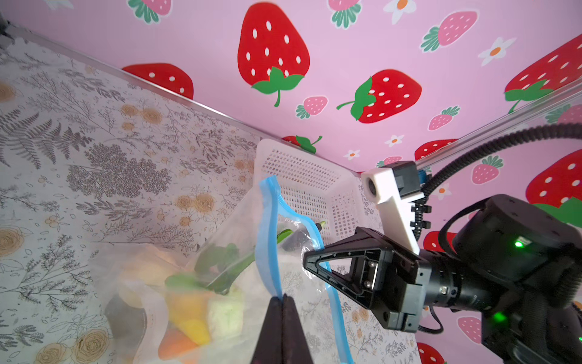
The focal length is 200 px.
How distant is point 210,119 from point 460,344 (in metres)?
0.981

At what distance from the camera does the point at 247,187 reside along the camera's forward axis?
1.753ft

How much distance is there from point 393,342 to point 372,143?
608 mm

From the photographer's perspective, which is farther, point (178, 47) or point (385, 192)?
point (178, 47)

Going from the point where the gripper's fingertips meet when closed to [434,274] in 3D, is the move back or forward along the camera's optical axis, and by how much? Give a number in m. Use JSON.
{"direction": "forward", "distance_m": 0.115}

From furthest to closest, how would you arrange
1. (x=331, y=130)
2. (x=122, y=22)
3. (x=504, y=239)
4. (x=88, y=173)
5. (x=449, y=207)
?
1. (x=449, y=207)
2. (x=331, y=130)
3. (x=122, y=22)
4. (x=88, y=173)
5. (x=504, y=239)

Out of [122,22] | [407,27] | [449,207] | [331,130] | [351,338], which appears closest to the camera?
[122,22]

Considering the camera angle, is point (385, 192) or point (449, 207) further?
point (449, 207)

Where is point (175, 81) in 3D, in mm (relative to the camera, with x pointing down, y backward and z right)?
(-258, -512, -270)

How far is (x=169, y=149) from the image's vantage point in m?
0.459

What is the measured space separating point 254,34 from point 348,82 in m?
0.258

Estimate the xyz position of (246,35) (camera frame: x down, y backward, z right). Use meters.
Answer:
(-0.309, -0.431, -0.076)

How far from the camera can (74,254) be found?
0.317m

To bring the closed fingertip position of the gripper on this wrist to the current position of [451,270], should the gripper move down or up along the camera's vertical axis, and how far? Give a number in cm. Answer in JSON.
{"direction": "down", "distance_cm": 2.7}

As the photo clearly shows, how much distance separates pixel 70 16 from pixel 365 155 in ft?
2.814

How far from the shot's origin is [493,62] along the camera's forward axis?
498 millimetres

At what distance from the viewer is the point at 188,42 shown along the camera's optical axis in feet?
1.440

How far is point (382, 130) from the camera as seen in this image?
0.688 m

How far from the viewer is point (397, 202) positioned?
204mm

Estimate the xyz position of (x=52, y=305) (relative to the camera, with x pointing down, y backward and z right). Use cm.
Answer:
(15.0, -28.7, -32.6)

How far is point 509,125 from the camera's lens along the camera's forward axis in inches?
24.92

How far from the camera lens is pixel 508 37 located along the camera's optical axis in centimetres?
45.2

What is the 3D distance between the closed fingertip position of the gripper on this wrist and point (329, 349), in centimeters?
51.9

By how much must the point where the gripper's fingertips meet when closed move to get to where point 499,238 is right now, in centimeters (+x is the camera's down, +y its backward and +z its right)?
(-1.2, -8.6, 19.3)

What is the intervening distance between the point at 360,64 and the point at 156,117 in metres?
0.498

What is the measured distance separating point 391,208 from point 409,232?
27 mm

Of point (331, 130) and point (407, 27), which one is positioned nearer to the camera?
point (407, 27)
